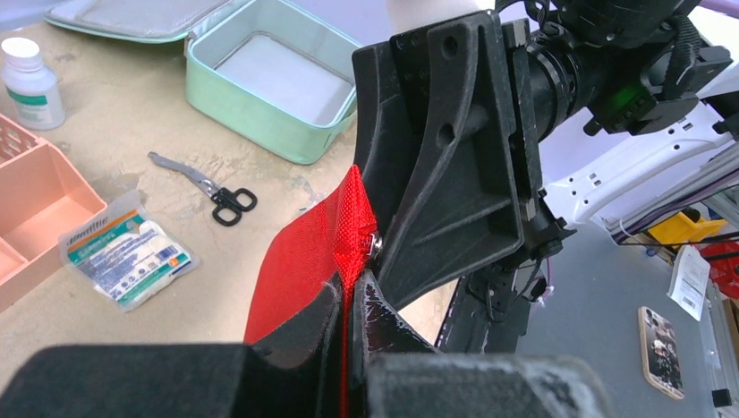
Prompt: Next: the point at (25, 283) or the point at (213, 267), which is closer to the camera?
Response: The point at (25, 283).

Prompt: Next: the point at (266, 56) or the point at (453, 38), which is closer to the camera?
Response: The point at (453, 38).

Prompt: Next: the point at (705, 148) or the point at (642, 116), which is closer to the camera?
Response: The point at (642, 116).

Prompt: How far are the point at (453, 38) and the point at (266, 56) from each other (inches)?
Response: About 23.9 inches.

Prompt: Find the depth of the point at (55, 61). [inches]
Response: About 20.2 inches.

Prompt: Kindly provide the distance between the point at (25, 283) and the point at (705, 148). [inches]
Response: About 27.4 inches.

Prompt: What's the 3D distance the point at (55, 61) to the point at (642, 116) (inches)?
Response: About 26.1 inches.

